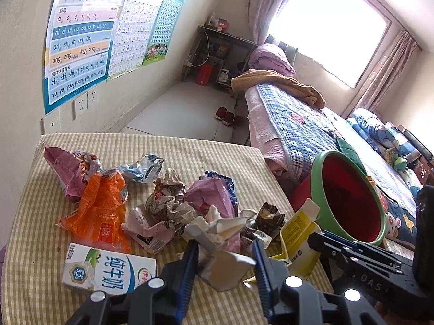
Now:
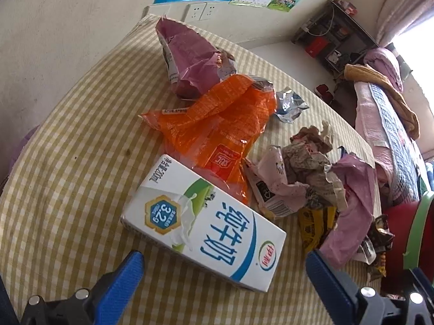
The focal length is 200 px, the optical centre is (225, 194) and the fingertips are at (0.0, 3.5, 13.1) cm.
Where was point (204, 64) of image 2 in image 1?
[75, 176]
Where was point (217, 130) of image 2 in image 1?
[97, 216]
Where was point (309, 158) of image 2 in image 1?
[157, 203]
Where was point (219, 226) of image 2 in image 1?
[108, 270]
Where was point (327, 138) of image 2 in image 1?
[170, 180]
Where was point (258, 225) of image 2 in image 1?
[132, 261]
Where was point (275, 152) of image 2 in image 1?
[134, 211]
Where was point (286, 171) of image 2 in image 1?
[149, 219]
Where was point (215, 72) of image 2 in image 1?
[83, 179]
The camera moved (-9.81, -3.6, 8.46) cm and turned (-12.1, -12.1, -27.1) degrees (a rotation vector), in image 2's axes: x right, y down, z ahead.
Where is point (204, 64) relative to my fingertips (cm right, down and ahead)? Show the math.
Same point in image 1: (75, 176)
Lens distortion: too large to triangulate
Estimated depth ≈ 15.4 cm
Right of the camera ≈ -2.0 cm
Down from the camera ≈ -11.9 cm
Offset = (right, down, depth) - fingertips = (-2.0, -11.9, 15.4) - (0.0, 3.5, 13.1) = (-2.0, -15.4, 2.3) cm
Would the fingertips close on that exact spot? no
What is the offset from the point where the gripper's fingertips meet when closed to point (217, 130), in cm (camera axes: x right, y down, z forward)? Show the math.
Same point in image 1: (97, 216)
Lens distortion: too large to triangulate
Estimated depth ≈ 16.2 cm
Right of the camera ≈ -0.7 cm
Down from the camera ≈ -5.4 cm
Offset = (right, down, depth) - fingertips = (-0.7, -5.4, 16.2) - (0.0, 3.5, 13.1) = (-0.7, -8.9, 3.1) cm
Would the fingertips close on that exact spot? no
